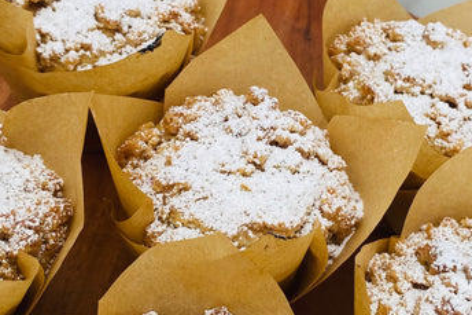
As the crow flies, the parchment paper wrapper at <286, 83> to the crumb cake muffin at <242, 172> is 4.6 centimetres.
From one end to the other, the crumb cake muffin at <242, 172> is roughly 7.7 centimetres.
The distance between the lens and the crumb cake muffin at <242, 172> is 35.4 centimetres.
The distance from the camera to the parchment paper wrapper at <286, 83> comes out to 38.4 centimetres.
